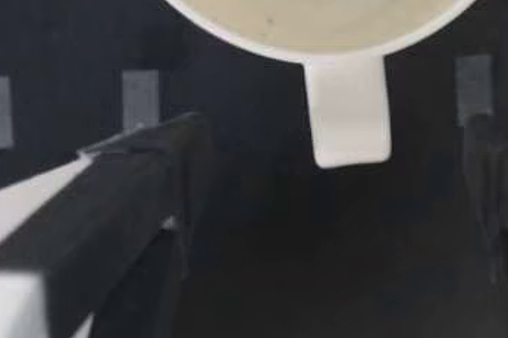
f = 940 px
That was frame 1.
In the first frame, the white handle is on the right.
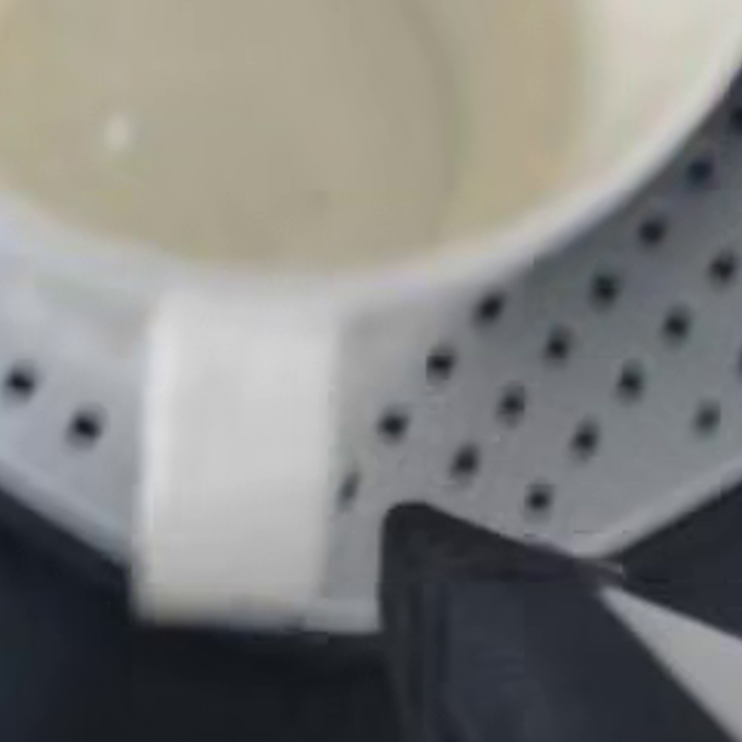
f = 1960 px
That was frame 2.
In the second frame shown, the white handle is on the left.
